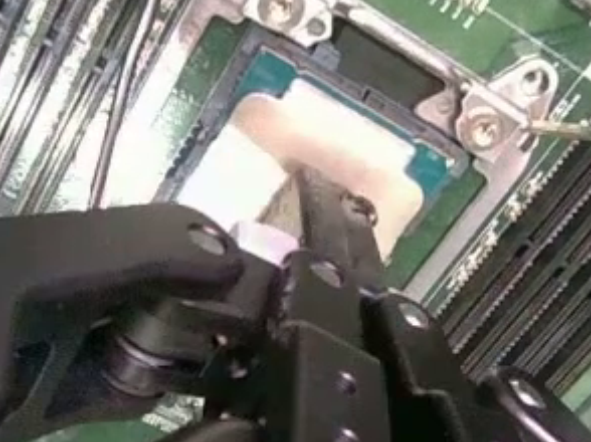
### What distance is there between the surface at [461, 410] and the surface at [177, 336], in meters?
0.038 meters

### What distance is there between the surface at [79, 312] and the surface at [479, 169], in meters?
0.101 meters

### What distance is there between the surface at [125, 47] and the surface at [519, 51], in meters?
0.077 meters

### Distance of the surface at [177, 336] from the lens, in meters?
0.106 meters

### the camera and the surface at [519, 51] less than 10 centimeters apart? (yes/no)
no

